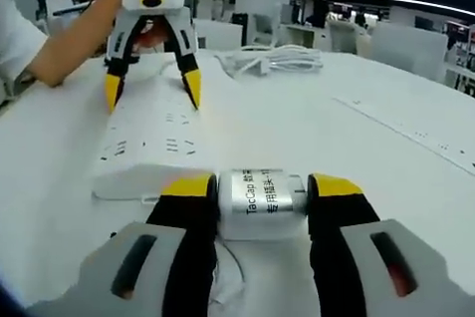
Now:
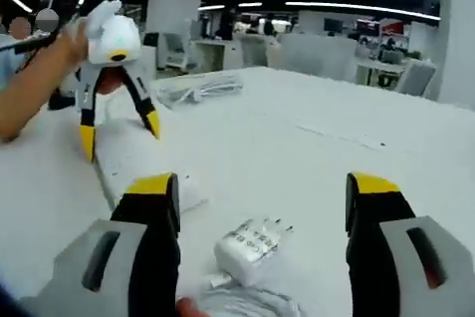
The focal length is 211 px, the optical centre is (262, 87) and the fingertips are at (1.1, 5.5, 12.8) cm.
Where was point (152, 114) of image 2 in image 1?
[193, 73]
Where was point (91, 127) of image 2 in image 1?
[117, 77]
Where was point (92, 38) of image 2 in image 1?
out of view
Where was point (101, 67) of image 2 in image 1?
[137, 15]
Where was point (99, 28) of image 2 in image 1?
out of view
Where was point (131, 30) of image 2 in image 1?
out of view
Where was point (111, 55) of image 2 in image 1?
out of view
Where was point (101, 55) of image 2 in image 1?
out of view
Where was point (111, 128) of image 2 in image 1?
[146, 84]
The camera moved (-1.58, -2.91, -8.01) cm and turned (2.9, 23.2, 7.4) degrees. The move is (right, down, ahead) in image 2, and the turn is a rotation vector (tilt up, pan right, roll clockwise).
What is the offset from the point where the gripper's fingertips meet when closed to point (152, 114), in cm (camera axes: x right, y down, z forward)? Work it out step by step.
In image 1: (193, 73)
Lens distortion: too large to triangulate
Estimated depth ≈ 28.6 cm
Right of the camera ≈ -16.5 cm
Down from the camera ≈ 4.1 cm
From the fingertips = (right, down, depth) - fingertips = (-16.5, 4.1, 28.6) - (1.1, 5.5, 12.8) = (-17.6, -1.4, 15.8) cm
Between the fingers? no
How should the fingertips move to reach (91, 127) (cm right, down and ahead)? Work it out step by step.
In image 1: (117, 77)
Lens distortion: too large to triangulate
Estimated depth ≈ 20.6 cm
Right of the camera ≈ -22.6 cm
Down from the camera ≈ 5.3 cm
From the fingertips = (right, down, depth) - fingertips = (-22.6, 5.3, 20.6) - (1.1, 5.5, 12.8) = (-23.7, -0.2, 7.8) cm
Between the fingers? no
